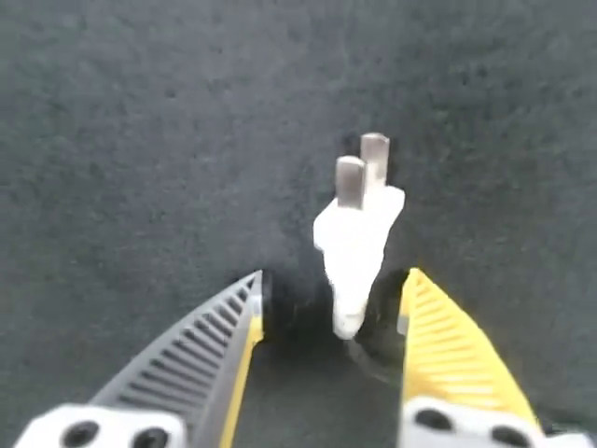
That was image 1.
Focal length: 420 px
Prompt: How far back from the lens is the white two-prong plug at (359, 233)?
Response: 4.3 inches

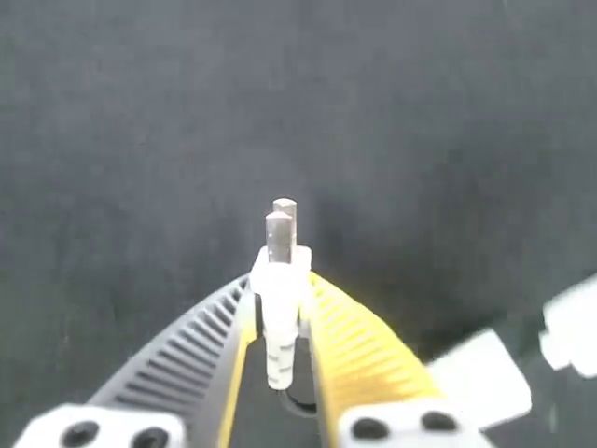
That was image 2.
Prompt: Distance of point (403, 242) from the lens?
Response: 6.7 inches

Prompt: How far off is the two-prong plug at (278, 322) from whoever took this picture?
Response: 4.8 inches

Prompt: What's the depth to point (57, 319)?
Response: 7.3 inches

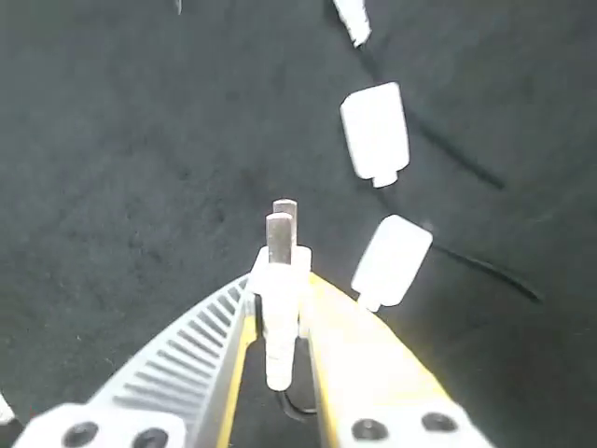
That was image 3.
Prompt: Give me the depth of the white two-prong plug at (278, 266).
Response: 4.7 inches

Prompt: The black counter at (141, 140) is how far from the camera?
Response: 10.9 inches

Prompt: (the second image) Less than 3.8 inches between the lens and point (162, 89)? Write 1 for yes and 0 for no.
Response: 0

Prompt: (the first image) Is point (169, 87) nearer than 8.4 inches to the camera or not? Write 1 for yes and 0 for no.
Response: 1

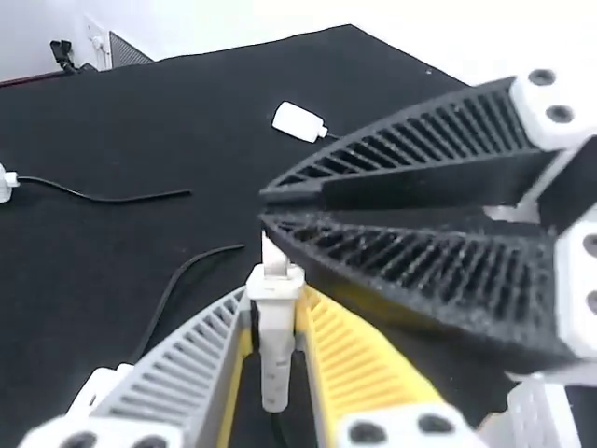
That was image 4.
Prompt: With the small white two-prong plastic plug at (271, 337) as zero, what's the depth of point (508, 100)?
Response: -0.9 inches

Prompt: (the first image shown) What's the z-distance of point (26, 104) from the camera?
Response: 4.0 inches

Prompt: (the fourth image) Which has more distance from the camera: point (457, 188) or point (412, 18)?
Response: point (412, 18)

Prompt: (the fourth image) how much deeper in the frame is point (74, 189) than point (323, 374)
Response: 10.3 inches

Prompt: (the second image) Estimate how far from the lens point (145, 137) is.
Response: 6.1 inches

